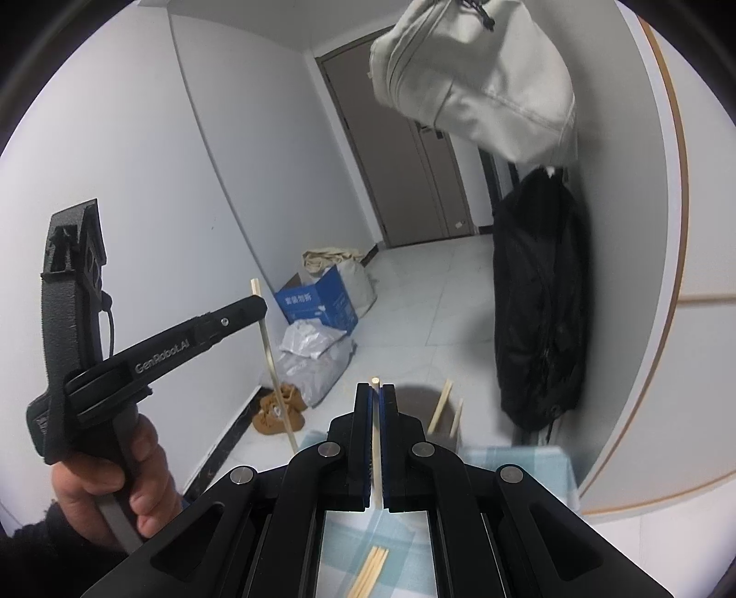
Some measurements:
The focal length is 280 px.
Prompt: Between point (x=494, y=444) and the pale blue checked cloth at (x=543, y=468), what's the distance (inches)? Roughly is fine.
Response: Approximately 20in.

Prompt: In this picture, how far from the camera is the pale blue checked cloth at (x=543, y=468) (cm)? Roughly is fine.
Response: Approximately 30cm.

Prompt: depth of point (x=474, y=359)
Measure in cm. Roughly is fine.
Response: Approximately 110cm.

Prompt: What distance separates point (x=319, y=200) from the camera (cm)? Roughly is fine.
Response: Approximately 186cm.

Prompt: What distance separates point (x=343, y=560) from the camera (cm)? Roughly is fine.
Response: Approximately 28cm.

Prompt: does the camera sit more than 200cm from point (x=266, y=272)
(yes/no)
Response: No.

